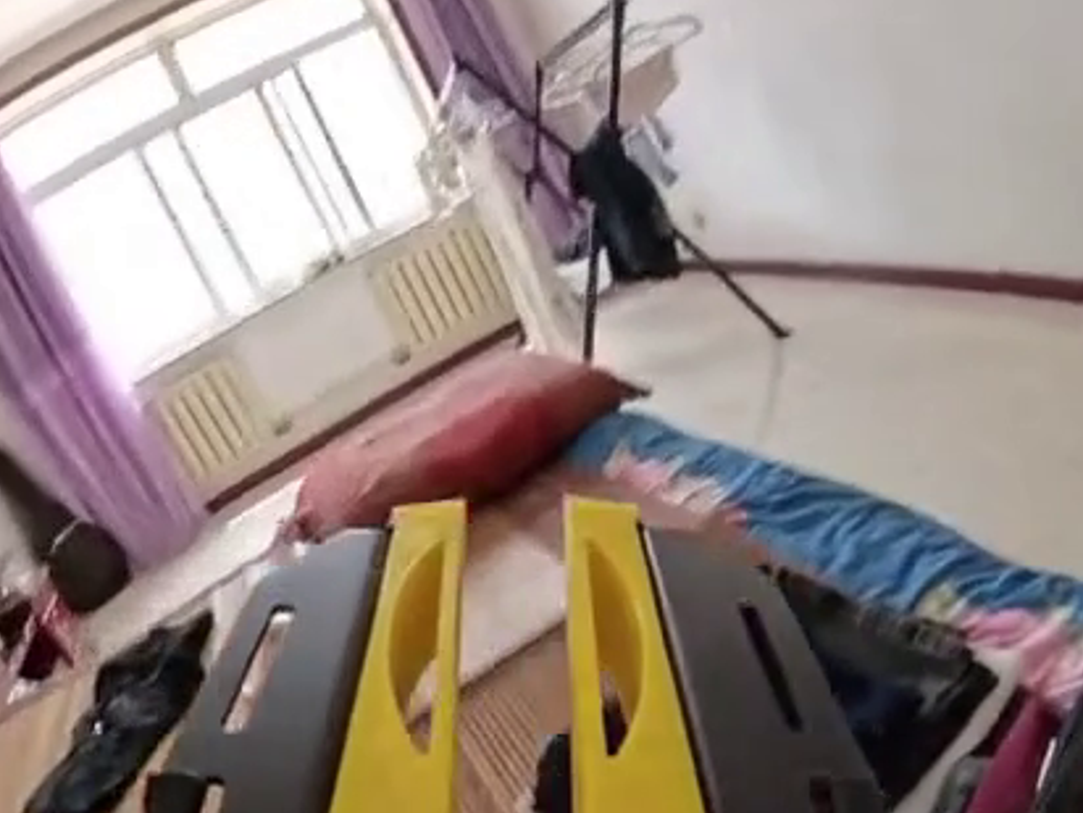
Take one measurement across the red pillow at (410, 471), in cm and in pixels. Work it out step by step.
Real size ~ 79.7 cm
Endpoints: (300, 538), (589, 366)
Apparent size = sqrt((589 - 300)**2 + (538 - 366)**2) = 336 px
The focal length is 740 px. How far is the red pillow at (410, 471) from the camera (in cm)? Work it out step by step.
Distance from the camera = focal length * real size / apparent size = 740 * 79.7 / 336 = 175.5 cm
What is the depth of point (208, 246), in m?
4.681
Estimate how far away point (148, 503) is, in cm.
477.2
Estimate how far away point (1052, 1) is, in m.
1.640
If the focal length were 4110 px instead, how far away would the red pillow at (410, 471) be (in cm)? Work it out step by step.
Distance from the camera = focal length * real size / apparent size = 4110 * 79.7 / 336 = 974.9 cm
